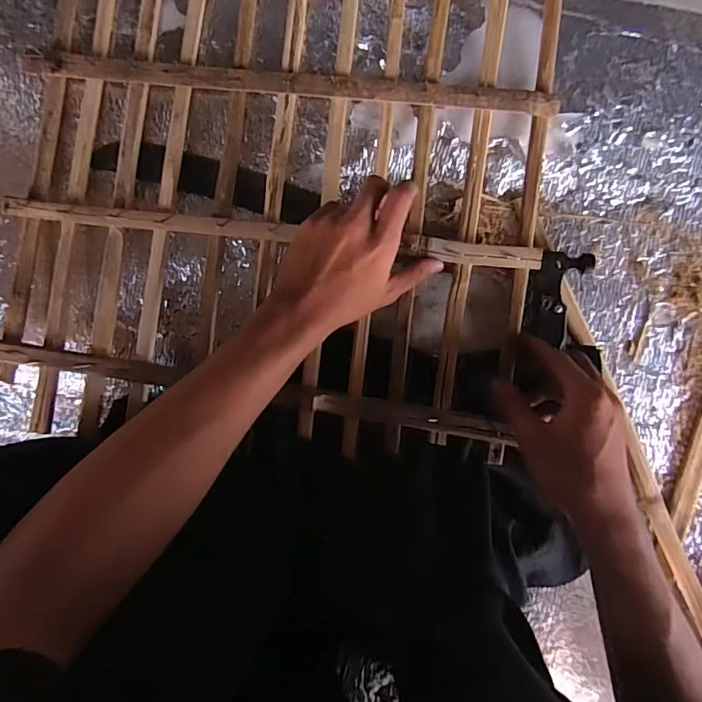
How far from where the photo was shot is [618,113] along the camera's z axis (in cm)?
43.6

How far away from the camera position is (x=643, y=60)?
434 mm

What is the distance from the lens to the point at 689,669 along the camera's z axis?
0.34 m

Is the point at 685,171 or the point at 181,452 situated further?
the point at 685,171

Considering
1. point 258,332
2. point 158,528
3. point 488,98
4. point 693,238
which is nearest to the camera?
point 158,528

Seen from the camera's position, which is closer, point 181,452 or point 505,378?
point 181,452

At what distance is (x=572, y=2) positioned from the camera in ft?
1.45

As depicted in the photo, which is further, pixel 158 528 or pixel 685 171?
pixel 685 171

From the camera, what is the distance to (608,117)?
0.44 m

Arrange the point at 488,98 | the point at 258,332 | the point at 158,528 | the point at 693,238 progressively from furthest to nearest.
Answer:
the point at 693,238 > the point at 488,98 > the point at 258,332 > the point at 158,528

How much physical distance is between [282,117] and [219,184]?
0.295 feet

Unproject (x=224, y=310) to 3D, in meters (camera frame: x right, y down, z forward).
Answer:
(-0.131, -0.045, 0.488)

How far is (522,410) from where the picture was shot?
40.3cm

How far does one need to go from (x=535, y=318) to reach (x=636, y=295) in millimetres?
108

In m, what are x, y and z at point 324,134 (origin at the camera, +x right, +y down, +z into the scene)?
(-0.026, -0.214, 0.441)

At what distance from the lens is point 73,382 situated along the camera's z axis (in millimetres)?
516

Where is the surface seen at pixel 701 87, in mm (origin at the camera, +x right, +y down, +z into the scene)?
(342, -258, 432)

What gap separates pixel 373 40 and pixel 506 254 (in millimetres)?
247

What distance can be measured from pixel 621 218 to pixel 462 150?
17.4 centimetres

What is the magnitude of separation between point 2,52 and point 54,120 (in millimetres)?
100

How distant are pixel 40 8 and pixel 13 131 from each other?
0.13 m

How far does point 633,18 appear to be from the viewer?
440 millimetres

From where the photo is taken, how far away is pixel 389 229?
36.3 centimetres
